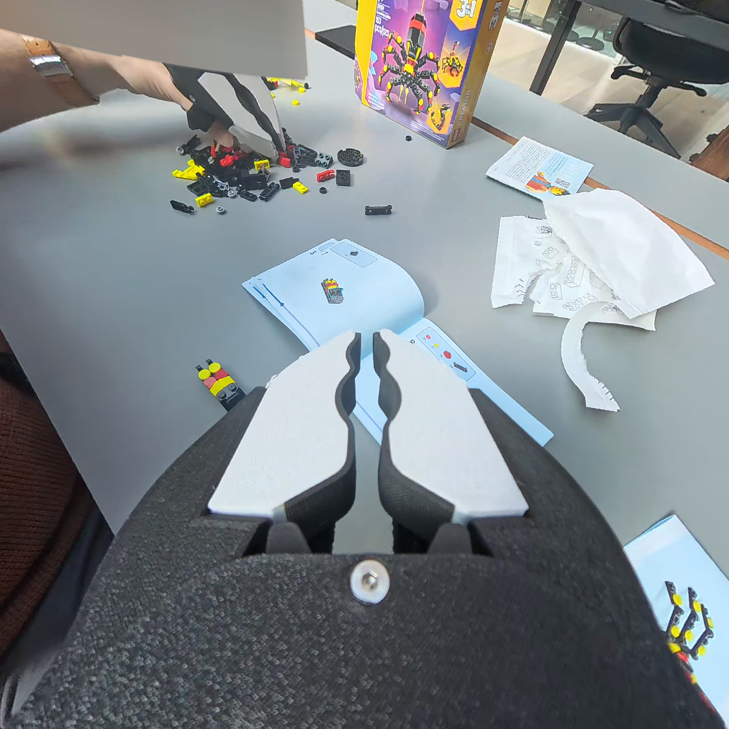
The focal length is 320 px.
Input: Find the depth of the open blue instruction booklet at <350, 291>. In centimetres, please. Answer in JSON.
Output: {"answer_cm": 25.4}
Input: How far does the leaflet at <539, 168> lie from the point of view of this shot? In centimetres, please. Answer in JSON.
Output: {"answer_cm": 40.3}
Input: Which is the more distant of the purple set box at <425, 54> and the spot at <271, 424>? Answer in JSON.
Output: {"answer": "purple set box at <425, 54>"}
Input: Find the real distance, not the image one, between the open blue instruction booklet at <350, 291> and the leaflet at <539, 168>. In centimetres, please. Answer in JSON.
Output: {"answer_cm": 33.9}
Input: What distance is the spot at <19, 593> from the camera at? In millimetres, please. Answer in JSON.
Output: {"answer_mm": 247}
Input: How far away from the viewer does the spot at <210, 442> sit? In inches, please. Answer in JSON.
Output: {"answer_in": 3.0}
